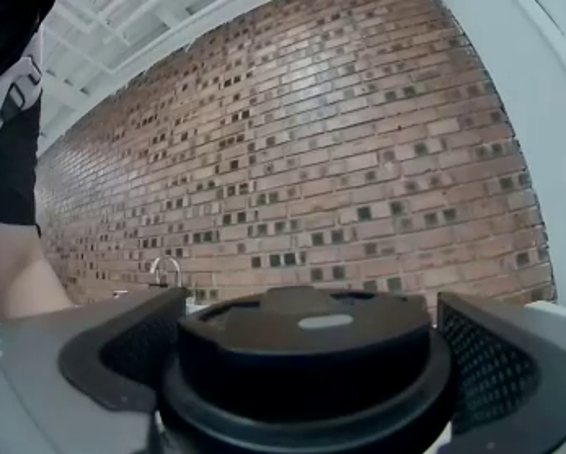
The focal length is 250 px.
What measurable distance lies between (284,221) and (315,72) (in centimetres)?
64.3

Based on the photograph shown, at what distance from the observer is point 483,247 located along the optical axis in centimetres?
61.5

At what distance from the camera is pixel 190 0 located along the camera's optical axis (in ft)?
4.540

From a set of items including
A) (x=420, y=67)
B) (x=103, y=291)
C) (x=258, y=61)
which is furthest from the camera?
(x=103, y=291)

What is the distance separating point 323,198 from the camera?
0.852m

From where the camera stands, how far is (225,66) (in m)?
1.162

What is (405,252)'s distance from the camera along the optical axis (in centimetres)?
72.1

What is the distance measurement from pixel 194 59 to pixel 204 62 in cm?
12.6

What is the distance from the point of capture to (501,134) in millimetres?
590

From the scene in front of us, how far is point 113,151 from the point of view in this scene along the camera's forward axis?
1578 mm

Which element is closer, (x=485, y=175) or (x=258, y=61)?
(x=485, y=175)

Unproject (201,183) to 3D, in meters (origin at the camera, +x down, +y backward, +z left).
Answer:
(-0.192, -1.119, 0.380)

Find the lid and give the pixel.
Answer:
(307, 376)

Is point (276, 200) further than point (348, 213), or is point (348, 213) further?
point (276, 200)

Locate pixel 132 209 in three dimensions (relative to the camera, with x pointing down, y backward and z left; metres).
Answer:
(-0.072, -1.353, 0.873)

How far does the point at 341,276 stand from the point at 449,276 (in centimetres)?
33.6

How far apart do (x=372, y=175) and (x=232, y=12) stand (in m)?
1.384

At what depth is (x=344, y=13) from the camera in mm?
872
